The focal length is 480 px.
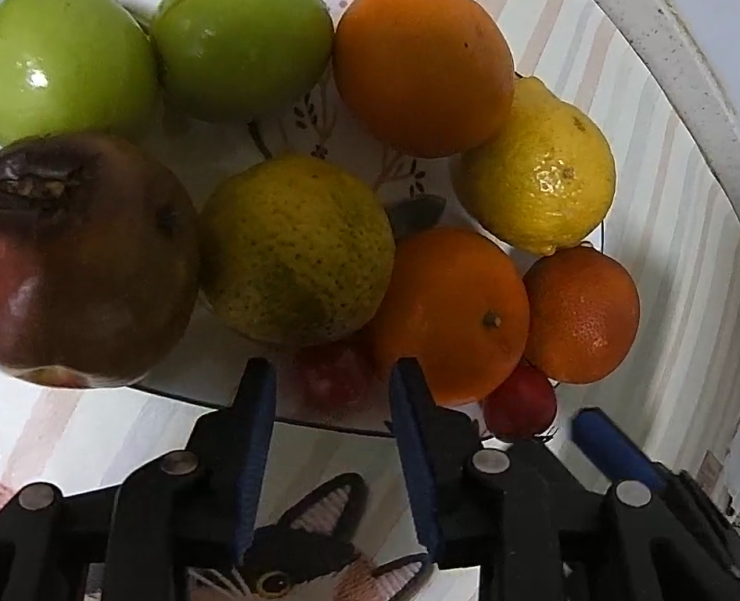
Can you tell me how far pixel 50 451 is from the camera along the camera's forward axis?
0.461 ft

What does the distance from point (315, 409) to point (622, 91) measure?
0.899 ft

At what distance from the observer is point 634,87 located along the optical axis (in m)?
0.270

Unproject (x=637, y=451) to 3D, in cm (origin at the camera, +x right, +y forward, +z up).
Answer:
(11.6, 17.8, -6.8)

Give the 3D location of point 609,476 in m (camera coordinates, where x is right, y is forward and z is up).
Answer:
(0.104, 0.180, -0.078)

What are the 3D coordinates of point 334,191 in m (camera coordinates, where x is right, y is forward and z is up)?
(-0.009, 0.121, 0.028)

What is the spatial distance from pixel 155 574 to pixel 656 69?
384 millimetres

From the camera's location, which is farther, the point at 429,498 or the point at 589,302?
the point at 589,302

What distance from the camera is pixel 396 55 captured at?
12.2cm

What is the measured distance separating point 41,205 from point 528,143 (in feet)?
0.468

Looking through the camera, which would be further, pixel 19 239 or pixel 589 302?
pixel 589 302

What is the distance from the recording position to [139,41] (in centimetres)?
10.2

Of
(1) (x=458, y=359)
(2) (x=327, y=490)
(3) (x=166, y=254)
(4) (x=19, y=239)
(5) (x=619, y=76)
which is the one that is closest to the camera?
(4) (x=19, y=239)

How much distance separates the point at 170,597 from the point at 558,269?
16.0 cm

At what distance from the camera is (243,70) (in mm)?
114

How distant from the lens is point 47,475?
0.140 meters

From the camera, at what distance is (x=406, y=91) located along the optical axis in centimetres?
12.7

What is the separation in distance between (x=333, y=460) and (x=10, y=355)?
0.136m

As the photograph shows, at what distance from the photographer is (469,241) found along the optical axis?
0.154 m

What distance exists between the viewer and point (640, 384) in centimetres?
28.4

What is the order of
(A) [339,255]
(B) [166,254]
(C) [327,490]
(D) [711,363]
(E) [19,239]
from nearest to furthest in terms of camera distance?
(E) [19,239], (B) [166,254], (A) [339,255], (C) [327,490], (D) [711,363]

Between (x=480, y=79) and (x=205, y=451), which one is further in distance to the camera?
(x=480, y=79)

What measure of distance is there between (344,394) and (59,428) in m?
0.104
